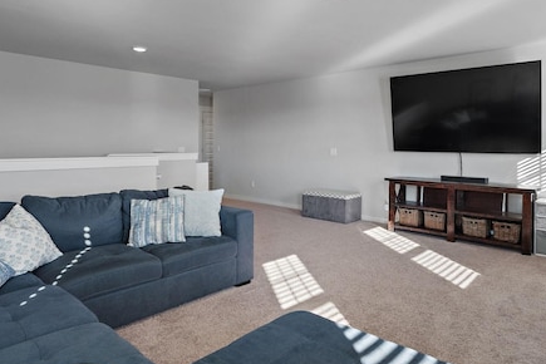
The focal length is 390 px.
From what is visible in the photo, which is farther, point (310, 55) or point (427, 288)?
point (310, 55)

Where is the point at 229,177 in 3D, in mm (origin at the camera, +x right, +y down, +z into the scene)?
(-883, -108, 8363)

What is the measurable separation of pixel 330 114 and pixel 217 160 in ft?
10.6

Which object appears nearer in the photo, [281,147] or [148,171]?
[148,171]

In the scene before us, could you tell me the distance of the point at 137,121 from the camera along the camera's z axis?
6.40m

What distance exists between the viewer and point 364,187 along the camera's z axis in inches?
233

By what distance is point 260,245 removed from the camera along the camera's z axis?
462cm

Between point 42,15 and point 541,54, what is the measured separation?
5.07 m

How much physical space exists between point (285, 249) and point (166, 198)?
5.33 ft

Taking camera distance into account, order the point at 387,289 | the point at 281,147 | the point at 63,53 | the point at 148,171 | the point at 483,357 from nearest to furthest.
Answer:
1. the point at 483,357
2. the point at 387,289
3. the point at 148,171
4. the point at 63,53
5. the point at 281,147

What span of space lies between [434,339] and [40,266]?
2.49m

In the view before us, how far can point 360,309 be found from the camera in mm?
2803

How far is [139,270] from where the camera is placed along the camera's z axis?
8.86ft

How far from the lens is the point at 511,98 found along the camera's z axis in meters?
4.03

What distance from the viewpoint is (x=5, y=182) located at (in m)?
3.40

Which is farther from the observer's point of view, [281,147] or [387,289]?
[281,147]

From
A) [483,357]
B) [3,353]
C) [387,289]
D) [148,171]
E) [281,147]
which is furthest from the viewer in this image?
[281,147]

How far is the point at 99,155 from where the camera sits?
6.01 m

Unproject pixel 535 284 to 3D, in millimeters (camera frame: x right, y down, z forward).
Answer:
(2263, 884, 3138)

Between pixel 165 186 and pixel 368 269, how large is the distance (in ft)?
9.53

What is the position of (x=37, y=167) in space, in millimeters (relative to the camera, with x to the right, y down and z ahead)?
(-1954, -133, 3528)

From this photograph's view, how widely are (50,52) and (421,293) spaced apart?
5.09 m

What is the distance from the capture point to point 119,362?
1522mm
